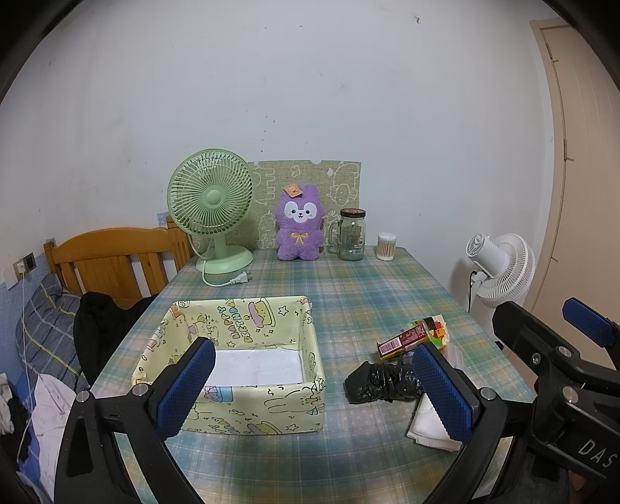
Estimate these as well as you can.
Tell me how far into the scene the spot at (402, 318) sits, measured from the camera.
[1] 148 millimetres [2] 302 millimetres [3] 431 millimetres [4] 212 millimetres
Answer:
3
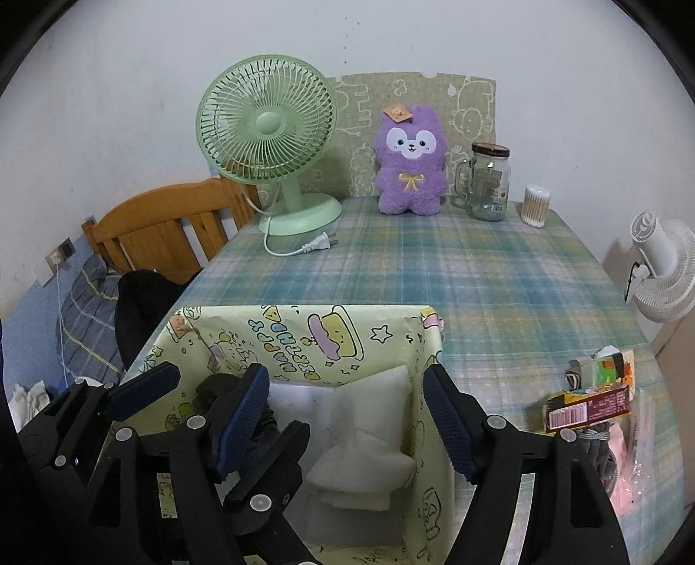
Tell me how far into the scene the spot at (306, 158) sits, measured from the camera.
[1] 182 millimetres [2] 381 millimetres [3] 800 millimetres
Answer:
2
